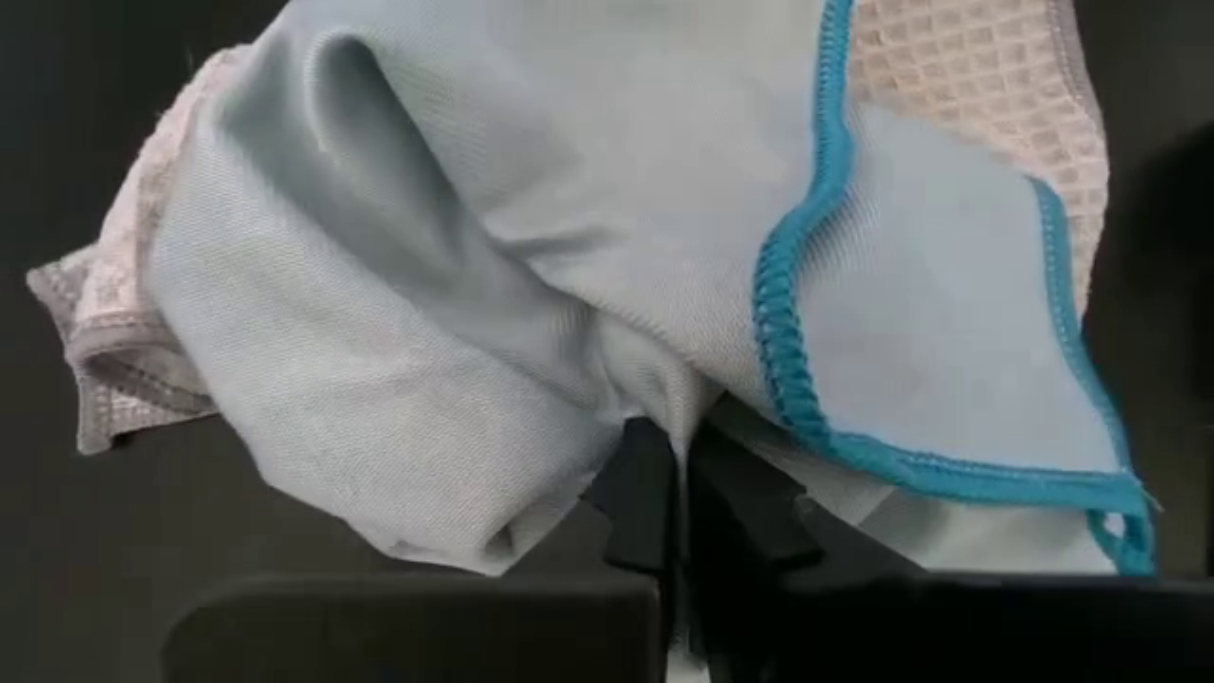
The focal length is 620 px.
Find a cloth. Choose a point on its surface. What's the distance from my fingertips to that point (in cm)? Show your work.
Where the fingertips would meet: pixel (669, 455), depth ≈ 11.0 cm
Cloth: pixel (478, 268), depth ≈ 11.1 cm
Forward = object depth - fingertip depth = 11.1 - 11.0 = 0.1 cm
Right of the fingertips ≈ -3.4 cm
Down from the fingertips ≈ -3.3 cm
Distance = √(forward² + right² + down²) = √(0.1² + (-3.4)² + (-3.3)²) = 4.7 cm
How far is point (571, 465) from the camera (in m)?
0.107
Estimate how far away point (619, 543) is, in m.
0.064
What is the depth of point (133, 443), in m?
0.148
